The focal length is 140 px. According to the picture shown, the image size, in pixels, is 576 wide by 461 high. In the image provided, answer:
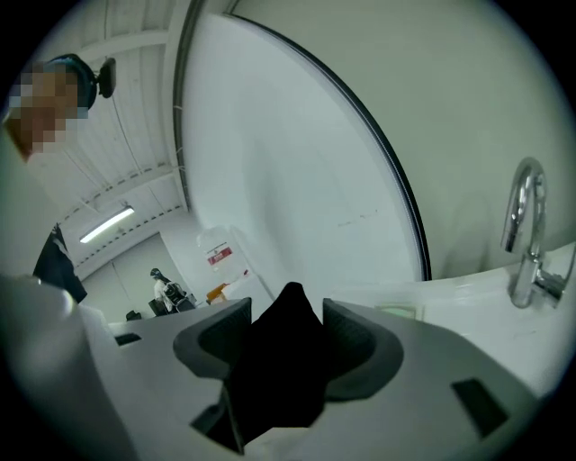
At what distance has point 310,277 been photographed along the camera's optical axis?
0.536m

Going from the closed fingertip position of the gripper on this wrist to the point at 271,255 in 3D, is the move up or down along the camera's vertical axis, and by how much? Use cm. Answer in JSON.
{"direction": "down", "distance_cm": 7.6}

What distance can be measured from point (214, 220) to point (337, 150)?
147.4cm

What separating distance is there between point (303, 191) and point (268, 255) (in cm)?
46.2

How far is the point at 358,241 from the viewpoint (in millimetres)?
315

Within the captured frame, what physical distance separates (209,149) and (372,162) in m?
0.961

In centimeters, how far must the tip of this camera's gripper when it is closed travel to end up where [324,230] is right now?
30.4

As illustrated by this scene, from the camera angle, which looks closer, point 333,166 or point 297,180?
point 333,166

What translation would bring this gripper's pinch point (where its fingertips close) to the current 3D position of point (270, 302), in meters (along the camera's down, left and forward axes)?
(0.525, 0.129, 0.908)

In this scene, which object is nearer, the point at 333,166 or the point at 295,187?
the point at 333,166

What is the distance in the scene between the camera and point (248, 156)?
485 mm

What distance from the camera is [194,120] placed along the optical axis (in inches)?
29.98

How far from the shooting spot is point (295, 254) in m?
0.543

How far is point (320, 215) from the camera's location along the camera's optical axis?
14.57 inches

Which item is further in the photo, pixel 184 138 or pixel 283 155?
pixel 184 138

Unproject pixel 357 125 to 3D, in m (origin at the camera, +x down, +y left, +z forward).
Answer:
(-0.212, -0.141, 0.214)

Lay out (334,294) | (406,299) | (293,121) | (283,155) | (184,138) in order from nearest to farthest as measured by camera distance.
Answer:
(406,299) < (293,121) < (283,155) < (334,294) < (184,138)

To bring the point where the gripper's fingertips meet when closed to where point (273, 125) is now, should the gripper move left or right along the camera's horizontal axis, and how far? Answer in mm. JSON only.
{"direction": "left", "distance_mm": 35}

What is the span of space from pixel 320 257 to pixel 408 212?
287 millimetres

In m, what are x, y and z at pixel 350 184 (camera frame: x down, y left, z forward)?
(-0.102, -0.137, 0.271)

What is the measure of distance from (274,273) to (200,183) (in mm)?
1234

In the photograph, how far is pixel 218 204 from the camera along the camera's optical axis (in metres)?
1.055

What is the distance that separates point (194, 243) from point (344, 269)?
11.886ft

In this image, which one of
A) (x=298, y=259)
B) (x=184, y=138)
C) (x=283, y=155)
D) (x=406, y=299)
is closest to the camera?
(x=406, y=299)

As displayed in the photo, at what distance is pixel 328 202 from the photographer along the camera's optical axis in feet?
1.096

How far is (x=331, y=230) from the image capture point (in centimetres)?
36.4

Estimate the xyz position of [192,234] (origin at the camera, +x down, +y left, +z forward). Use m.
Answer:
(0.087, 2.416, 3.040)
